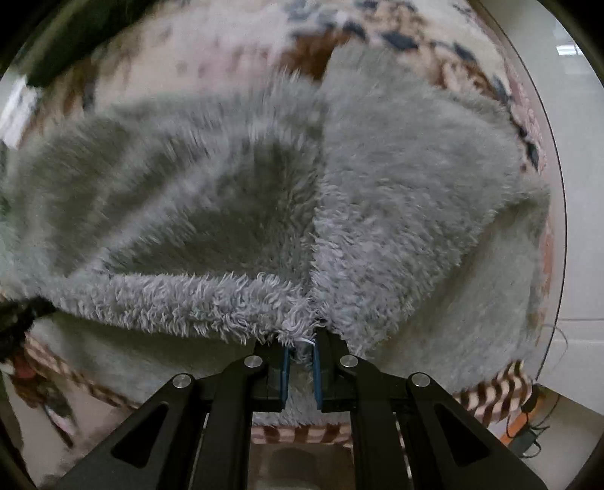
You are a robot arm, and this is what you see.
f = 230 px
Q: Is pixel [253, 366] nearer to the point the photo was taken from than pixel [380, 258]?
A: Yes.
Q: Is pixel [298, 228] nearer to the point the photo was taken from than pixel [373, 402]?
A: No.
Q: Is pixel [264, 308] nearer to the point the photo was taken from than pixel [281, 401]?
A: No.
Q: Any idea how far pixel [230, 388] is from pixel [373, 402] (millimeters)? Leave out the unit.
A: 43
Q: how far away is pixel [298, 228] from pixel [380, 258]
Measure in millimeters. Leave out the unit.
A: 40
